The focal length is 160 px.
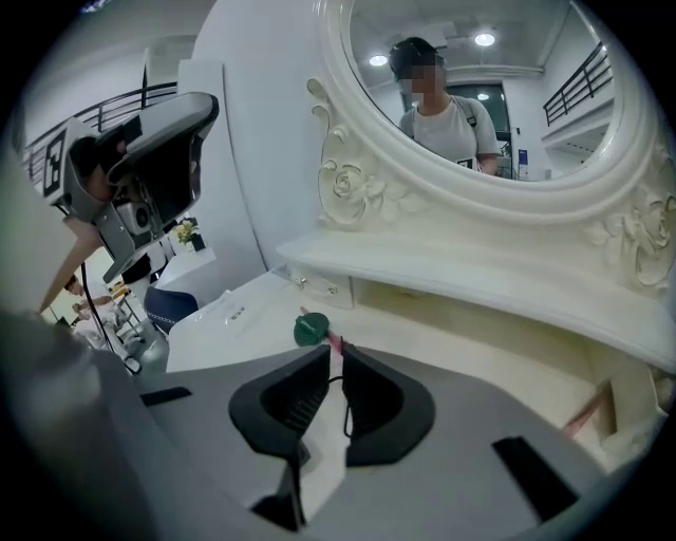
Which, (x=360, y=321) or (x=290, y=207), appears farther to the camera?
(x=290, y=207)

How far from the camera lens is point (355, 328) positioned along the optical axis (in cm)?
21.7

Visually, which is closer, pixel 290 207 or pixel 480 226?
pixel 480 226

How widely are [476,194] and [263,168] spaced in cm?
65.9

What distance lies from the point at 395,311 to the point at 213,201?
908mm

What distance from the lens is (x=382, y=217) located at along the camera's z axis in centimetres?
26.4

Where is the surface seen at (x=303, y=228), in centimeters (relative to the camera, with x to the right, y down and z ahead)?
(-11.4, -13.0, 51.7)

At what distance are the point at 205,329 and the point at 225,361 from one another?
0.384 feet

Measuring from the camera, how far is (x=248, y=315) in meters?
0.27

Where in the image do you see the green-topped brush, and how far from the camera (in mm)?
(311, 330), 205 mm

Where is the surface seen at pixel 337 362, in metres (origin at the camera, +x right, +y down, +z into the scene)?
(0.000, 0.114, 0.174)

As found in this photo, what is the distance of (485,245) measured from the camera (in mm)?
170

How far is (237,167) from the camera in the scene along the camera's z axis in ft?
2.19

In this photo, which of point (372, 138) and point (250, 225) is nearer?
point (372, 138)

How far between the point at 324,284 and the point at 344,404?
0.548 ft

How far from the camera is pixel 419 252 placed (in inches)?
7.89

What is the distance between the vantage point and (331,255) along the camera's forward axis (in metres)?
0.24

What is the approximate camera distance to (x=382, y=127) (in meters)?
0.18

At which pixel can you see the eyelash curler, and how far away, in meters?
(345,409), 0.127 meters
